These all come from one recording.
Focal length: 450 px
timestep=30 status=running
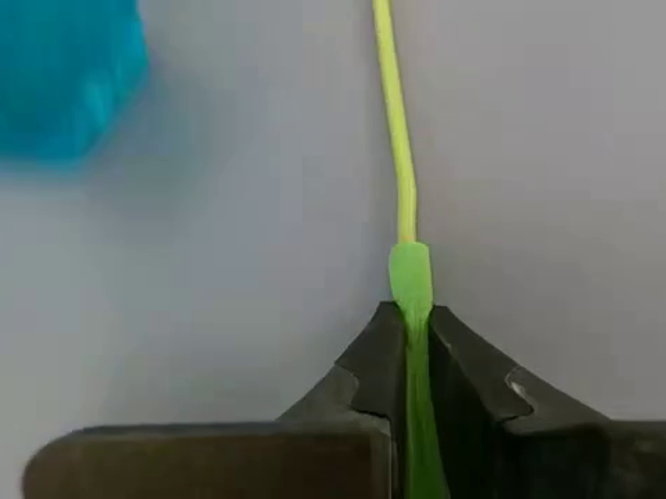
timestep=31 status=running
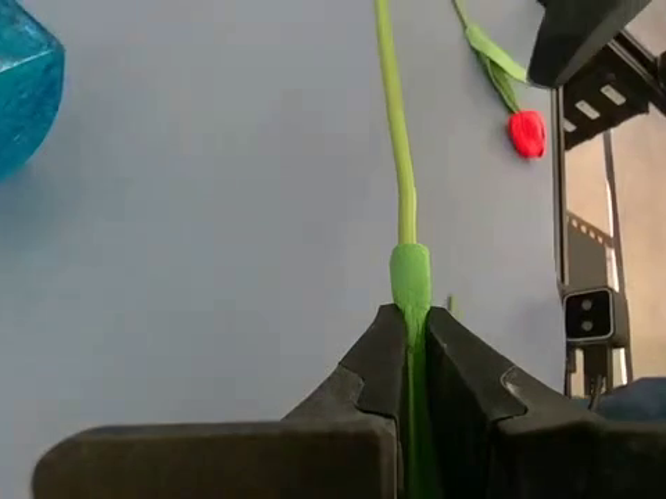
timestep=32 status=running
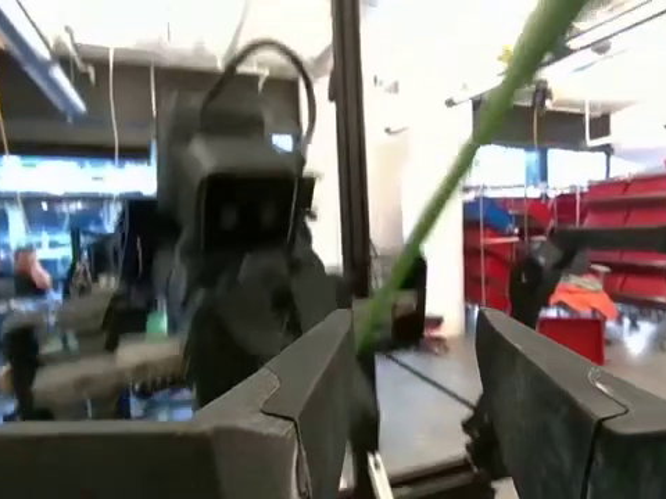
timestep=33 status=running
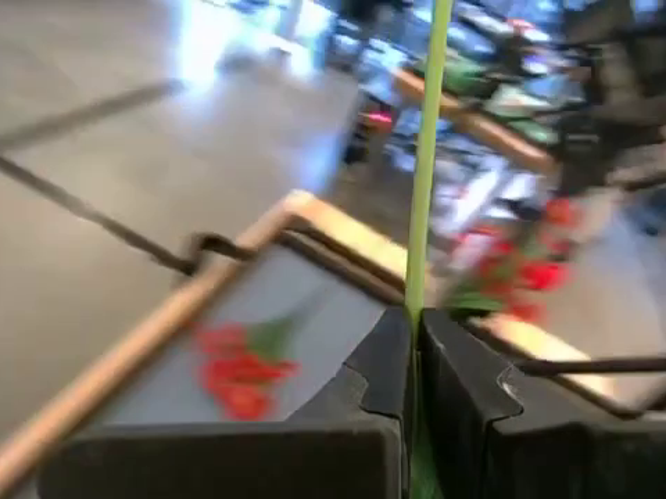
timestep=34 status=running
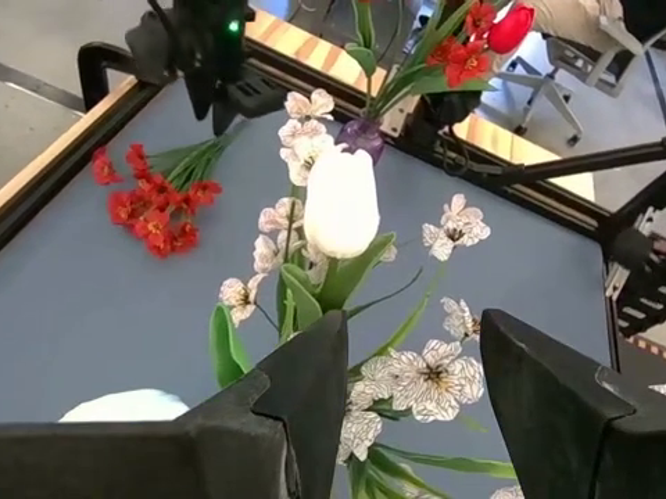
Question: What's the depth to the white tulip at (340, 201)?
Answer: 187 mm

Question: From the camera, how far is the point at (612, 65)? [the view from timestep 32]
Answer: 4501 mm

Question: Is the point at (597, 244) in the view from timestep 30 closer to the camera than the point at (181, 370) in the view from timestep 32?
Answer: yes

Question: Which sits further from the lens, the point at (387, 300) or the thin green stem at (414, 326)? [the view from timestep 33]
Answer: the point at (387, 300)

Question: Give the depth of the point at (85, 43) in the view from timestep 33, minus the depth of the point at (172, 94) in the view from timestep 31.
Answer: 2544 mm

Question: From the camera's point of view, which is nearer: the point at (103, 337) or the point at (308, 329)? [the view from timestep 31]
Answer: the point at (103, 337)

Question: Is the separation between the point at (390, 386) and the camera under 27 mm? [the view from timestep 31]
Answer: no

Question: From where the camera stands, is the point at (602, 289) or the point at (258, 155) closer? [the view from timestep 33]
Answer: the point at (258, 155)

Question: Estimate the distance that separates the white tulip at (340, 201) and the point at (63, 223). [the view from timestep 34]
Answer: 417 mm

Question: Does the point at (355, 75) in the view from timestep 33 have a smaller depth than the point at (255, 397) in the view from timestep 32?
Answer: no

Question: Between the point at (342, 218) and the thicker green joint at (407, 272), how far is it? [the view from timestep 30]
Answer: 20 mm

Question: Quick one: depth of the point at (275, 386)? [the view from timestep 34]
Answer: 69 mm

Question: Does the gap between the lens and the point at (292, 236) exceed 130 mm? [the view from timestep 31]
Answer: yes

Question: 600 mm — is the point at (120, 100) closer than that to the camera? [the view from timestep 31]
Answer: yes

